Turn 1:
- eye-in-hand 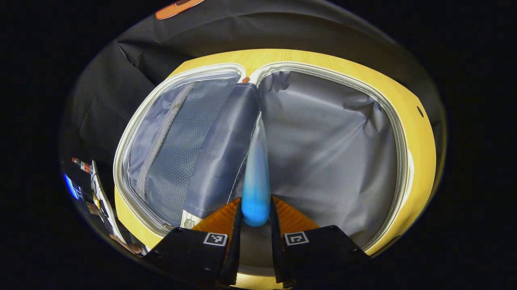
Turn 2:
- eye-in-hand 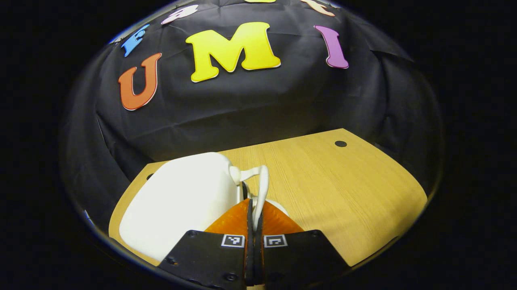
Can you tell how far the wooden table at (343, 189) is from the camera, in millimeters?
Approximately 251mm.
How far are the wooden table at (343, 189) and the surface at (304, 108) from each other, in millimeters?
It's about 375mm.
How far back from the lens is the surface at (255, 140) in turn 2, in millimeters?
About 530mm.
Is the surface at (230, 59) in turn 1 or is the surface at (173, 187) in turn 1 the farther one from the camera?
The surface at (230, 59) in turn 1 is the farther one.
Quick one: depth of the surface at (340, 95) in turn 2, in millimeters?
Somewhere near 456mm.
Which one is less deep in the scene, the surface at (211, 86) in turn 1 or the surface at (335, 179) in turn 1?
the surface at (335, 179) in turn 1
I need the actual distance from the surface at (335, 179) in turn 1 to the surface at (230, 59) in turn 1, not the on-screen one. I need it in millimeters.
Close to 425mm.
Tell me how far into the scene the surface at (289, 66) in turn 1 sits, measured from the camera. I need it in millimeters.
That's 140mm.
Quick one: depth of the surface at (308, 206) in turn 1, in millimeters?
Around 129mm.
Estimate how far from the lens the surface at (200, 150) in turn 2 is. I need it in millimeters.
Close to 523mm.
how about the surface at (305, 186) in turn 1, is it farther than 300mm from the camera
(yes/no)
No.
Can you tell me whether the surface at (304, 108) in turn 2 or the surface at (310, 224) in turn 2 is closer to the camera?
That's the surface at (310, 224) in turn 2.
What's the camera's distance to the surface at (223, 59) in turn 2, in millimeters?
352mm, roughly.
